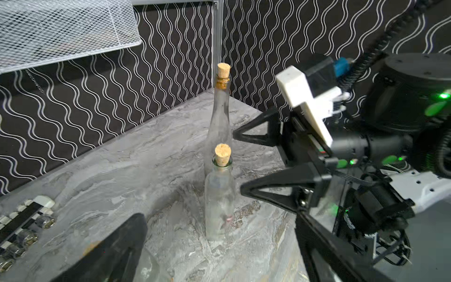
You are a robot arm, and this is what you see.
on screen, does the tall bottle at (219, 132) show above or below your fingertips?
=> above
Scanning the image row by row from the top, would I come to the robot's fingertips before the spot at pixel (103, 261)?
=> yes
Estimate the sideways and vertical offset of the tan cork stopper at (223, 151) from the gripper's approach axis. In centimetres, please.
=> right by 0.1 / down by 2.8
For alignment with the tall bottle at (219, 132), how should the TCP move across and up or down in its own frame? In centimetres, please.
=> left by 0.5 / down by 6.3
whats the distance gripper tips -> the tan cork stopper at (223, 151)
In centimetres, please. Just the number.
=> 12.1
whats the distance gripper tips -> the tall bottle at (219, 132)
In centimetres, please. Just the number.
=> 24.7
